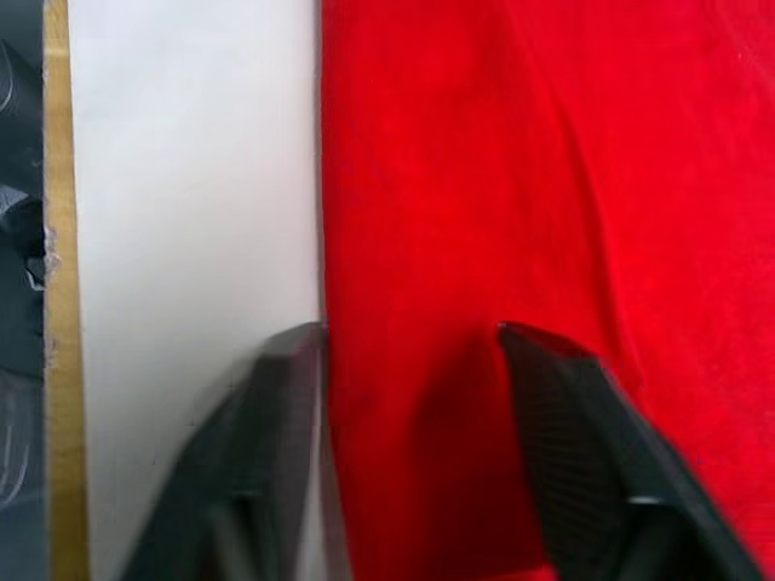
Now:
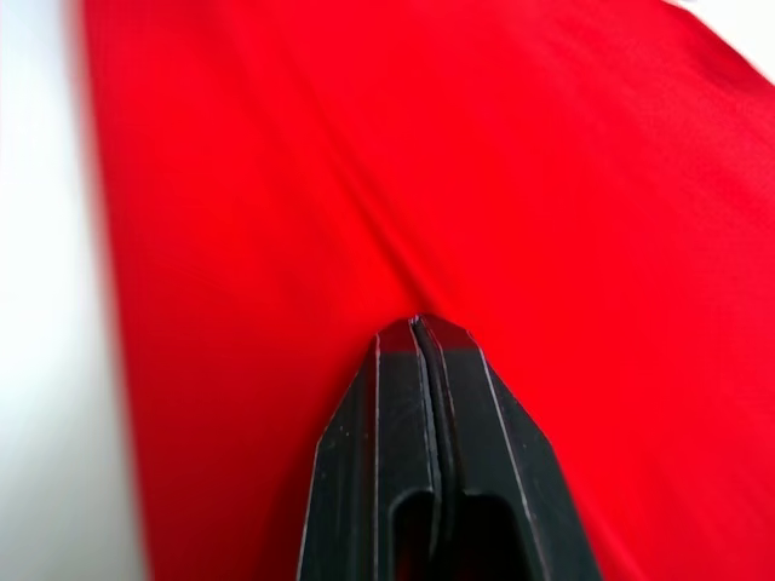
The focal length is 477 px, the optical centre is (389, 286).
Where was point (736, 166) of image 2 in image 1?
out of view
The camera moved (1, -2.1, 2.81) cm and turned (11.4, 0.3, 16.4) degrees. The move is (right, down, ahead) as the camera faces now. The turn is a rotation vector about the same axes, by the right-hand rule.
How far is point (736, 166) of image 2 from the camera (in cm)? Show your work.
Same point in image 1: out of view, so can't triangulate
Depth by eye: about 15.6 cm
